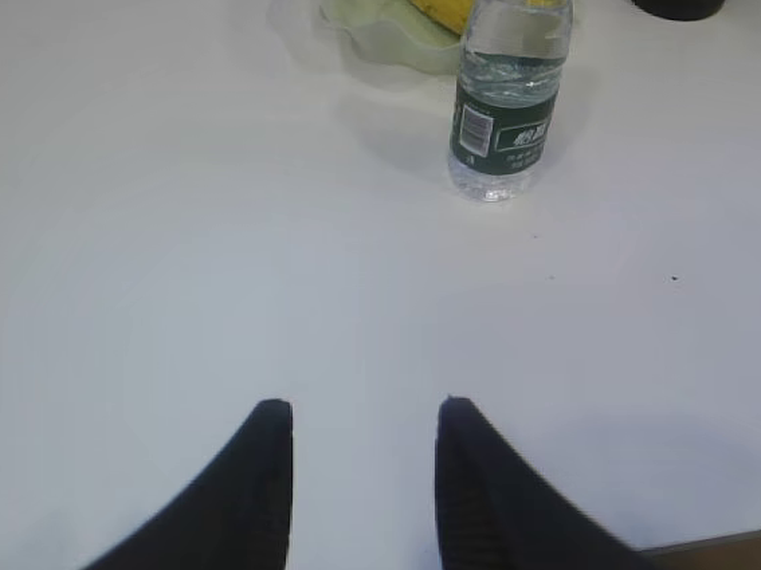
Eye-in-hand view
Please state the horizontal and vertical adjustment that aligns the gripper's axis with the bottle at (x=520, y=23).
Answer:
0.083 m right / 0.071 m up
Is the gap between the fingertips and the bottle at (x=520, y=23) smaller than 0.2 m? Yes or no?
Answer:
no
